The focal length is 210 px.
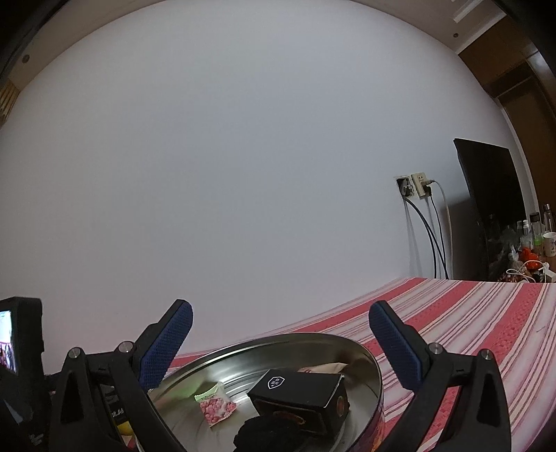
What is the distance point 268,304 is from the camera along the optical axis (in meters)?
0.517

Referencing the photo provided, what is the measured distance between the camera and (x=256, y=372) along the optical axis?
0.917 feet

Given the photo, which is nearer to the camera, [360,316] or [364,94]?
[360,316]

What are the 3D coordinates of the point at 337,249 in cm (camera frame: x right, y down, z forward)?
(15.6, 3.4, 56.0)

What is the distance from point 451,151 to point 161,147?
115.9 centimetres

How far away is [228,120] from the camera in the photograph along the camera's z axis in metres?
0.524

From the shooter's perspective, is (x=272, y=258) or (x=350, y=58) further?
(x=350, y=58)

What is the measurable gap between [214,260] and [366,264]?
411 mm

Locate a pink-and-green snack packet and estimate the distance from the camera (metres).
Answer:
(215, 405), 0.215 metres

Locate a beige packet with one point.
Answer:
(327, 368)

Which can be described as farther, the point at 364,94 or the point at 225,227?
the point at 364,94

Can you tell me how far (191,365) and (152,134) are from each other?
1.877 feet

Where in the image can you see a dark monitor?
[490, 180]

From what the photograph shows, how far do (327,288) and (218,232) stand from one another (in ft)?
1.030

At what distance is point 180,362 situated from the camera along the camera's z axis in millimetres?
401

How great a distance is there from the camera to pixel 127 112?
0.457 meters

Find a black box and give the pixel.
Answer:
(299,388)

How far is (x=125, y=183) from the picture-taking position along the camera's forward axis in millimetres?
458

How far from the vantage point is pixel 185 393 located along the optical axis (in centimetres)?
22.7

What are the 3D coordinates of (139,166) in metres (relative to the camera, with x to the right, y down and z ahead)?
(-0.376, -0.189, 0.468)

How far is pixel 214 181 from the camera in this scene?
0.510 m
